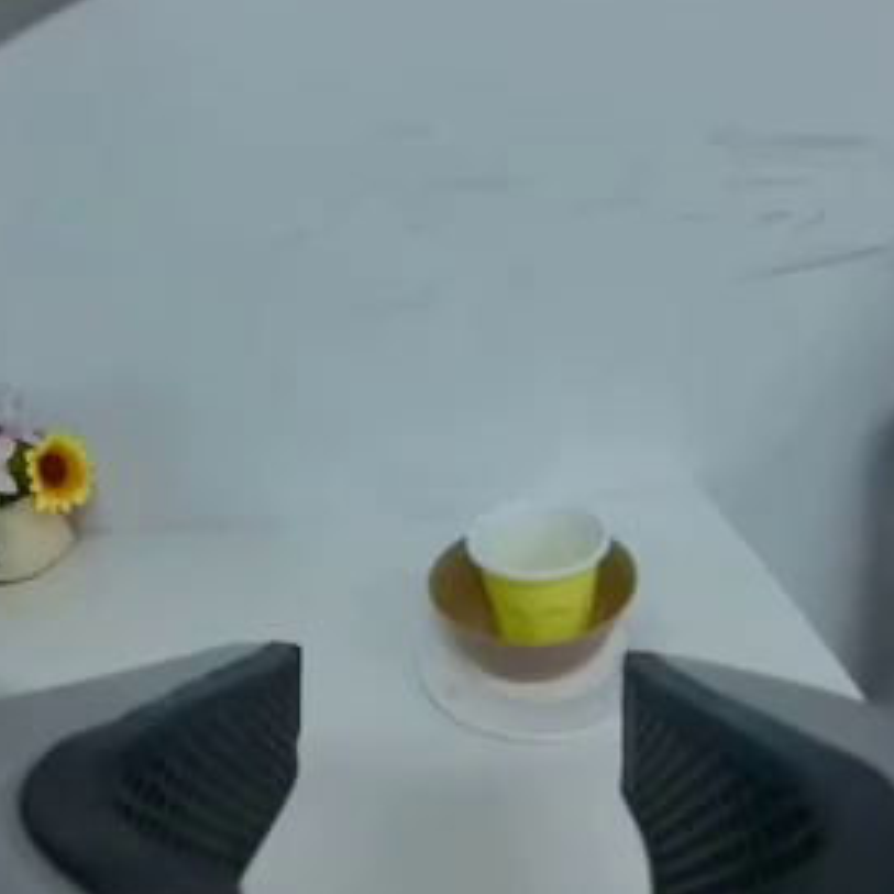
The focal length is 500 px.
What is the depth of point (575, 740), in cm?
21.5
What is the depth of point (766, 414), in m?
0.405
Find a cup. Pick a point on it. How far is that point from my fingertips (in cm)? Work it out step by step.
Where the fingertips would meet: at (428, 641), depth: about 10.7 cm
Cup: at (539, 552), depth: about 28.5 cm
Forward = object depth - fingertip depth = 28.5 - 10.7 = 17.8 cm
Right of the fingertips: about 5.4 cm
Down from the fingertips: about 3.3 cm
Distance = sqrt(forward^2 + right^2 + down^2) = sqrt(17.8^2 + 5.4^2 + 3.3^2) = 18.9 cm
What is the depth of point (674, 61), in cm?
33.0
